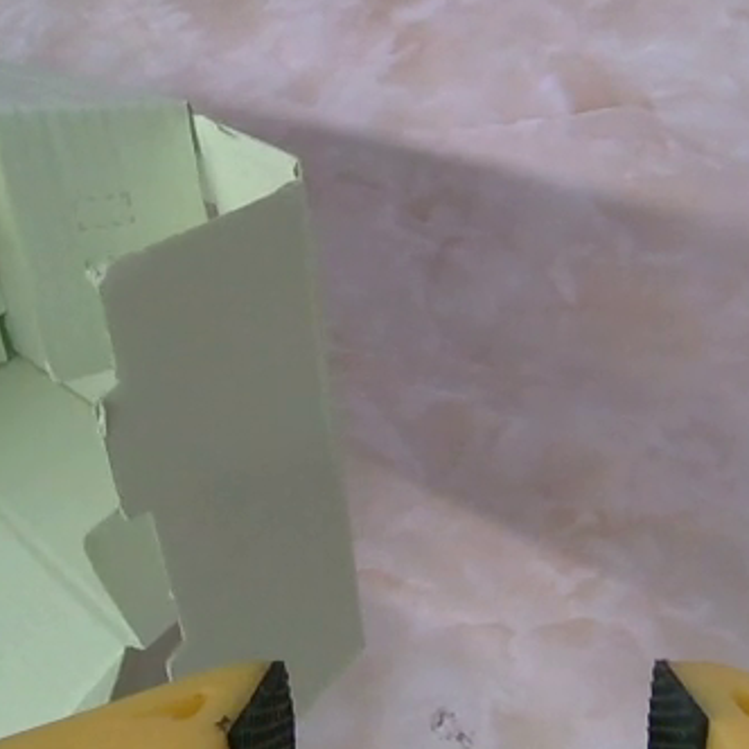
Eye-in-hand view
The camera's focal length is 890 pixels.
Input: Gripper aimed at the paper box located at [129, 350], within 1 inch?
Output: no
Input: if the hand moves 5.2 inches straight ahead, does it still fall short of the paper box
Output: no
